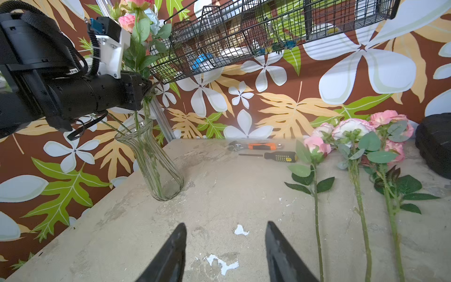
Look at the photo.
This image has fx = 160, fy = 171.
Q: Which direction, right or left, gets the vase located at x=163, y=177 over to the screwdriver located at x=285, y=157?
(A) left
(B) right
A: B
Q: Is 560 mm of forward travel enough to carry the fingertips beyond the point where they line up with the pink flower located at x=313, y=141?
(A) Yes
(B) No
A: A
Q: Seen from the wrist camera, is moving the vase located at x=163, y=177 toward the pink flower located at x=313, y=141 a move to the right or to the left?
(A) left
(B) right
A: B
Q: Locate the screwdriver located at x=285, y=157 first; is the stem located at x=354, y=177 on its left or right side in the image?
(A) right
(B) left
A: A
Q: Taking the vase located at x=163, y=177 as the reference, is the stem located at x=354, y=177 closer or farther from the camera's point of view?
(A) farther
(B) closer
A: B
